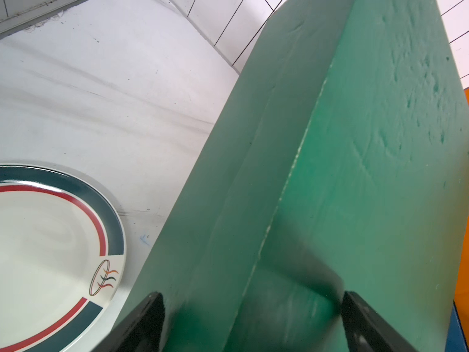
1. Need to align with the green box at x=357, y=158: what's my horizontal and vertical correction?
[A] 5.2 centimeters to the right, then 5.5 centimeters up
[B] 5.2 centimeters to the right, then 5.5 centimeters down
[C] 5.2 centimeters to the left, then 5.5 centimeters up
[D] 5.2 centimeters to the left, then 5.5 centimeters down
[A] 5.2 centimeters to the right, then 5.5 centimeters up
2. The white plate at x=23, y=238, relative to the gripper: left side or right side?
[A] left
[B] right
[A] left
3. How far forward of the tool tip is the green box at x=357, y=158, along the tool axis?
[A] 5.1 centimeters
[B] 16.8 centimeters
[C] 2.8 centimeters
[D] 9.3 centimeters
[C] 2.8 centimeters
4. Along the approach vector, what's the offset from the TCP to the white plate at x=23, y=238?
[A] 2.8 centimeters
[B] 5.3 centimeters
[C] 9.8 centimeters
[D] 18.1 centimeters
[C] 9.8 centimeters
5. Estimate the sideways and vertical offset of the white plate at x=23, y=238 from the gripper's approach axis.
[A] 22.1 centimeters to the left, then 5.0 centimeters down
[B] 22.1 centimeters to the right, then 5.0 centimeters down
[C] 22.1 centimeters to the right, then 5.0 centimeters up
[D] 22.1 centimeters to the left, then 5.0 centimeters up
[A] 22.1 centimeters to the left, then 5.0 centimeters down
